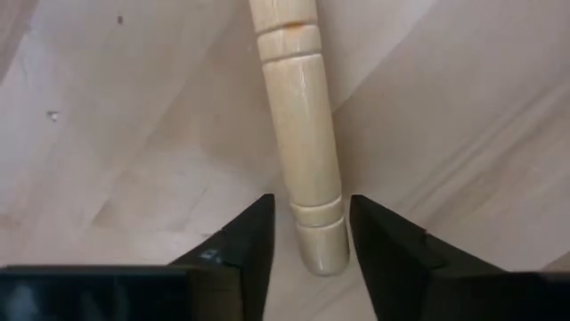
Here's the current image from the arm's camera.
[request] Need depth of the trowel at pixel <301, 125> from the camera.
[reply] ~7.7 cm
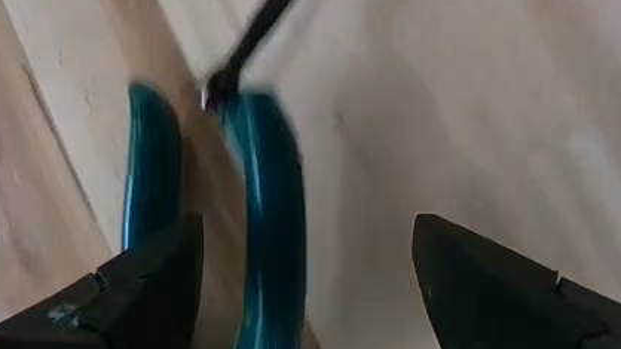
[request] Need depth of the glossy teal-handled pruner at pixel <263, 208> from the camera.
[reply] ~11.3 cm
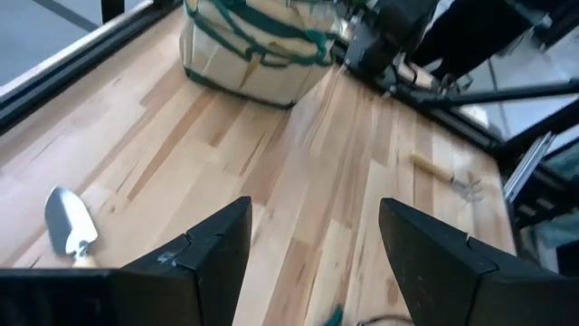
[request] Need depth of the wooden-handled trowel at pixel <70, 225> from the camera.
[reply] ~27.2 cm
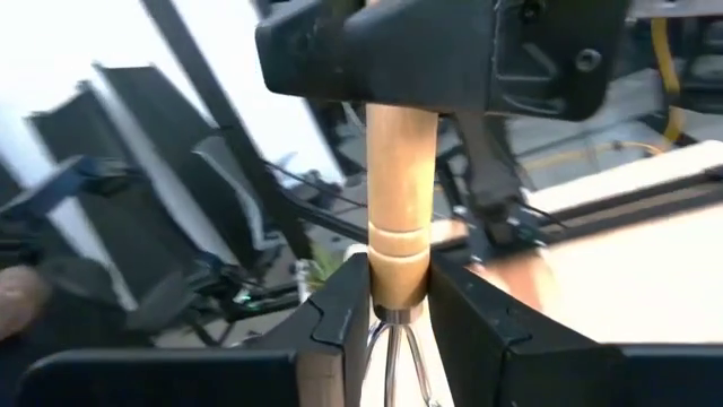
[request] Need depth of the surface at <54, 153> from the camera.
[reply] ~256.8 cm
